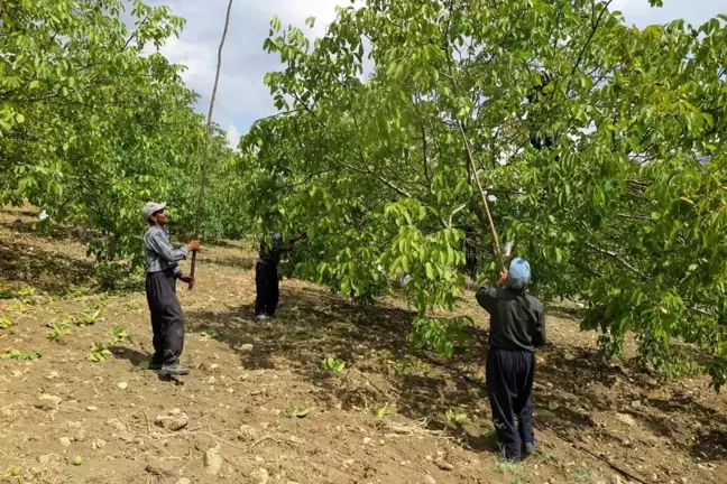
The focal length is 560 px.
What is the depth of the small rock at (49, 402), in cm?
435.9
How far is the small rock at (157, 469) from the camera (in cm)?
358.6
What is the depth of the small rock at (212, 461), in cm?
374.0
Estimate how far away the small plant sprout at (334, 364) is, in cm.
603.5
